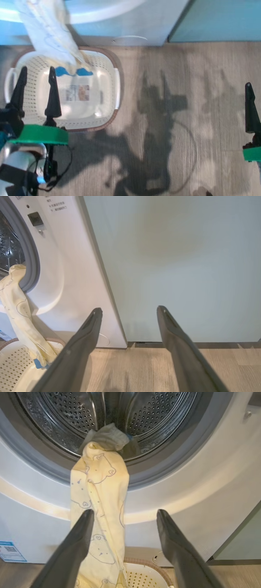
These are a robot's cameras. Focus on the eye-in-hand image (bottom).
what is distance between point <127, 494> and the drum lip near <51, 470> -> Approximately 142 millimetres
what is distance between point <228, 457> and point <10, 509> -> Approximately 405 millimetres
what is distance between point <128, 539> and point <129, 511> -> Approximately 81 millimetres
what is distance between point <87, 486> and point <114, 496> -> Approximately 48 millimetres
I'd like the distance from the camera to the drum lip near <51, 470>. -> Approximately 271 millimetres
